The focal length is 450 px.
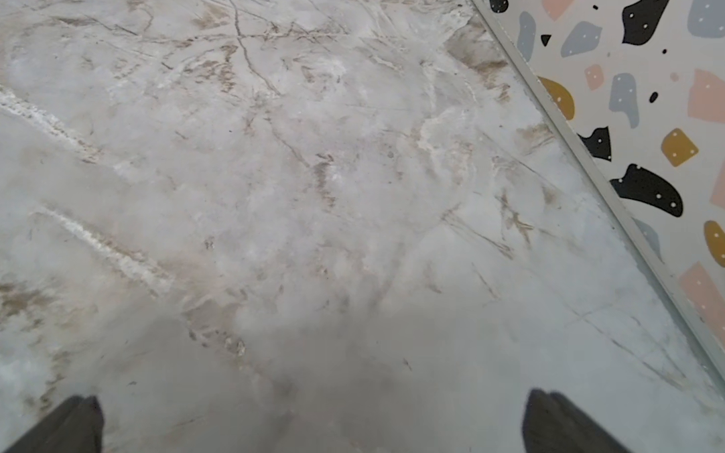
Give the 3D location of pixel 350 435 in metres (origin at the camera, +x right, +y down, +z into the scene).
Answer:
(-0.006, 0.070, 0.179)

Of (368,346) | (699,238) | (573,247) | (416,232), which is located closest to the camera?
(368,346)

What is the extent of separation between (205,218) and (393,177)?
0.103m

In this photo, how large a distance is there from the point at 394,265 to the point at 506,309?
55 millimetres

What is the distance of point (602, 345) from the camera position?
0.230 m

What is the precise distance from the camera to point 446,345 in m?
0.208

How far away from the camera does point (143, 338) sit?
0.569 feet

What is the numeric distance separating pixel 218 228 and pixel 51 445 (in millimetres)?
132

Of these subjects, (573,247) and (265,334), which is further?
(573,247)

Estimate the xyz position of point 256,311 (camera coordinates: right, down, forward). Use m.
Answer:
(-0.045, 0.032, 0.192)

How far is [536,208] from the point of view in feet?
0.875

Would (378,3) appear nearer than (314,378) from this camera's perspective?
No

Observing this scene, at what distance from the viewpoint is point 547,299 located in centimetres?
23.6

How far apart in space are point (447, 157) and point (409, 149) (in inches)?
0.93

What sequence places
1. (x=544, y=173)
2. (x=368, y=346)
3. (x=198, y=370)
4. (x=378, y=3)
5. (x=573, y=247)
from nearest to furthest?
(x=198, y=370)
(x=368, y=346)
(x=573, y=247)
(x=544, y=173)
(x=378, y=3)

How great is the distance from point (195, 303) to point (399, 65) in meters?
0.205

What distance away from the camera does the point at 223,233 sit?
8.09 inches

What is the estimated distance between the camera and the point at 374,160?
0.254 meters

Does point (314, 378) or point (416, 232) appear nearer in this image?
point (314, 378)

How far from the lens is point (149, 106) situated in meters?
0.231

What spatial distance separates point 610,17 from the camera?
13.56 inches

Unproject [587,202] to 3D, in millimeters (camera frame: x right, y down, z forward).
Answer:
(130, -16, 280)

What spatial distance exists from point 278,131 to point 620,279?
0.638 ft
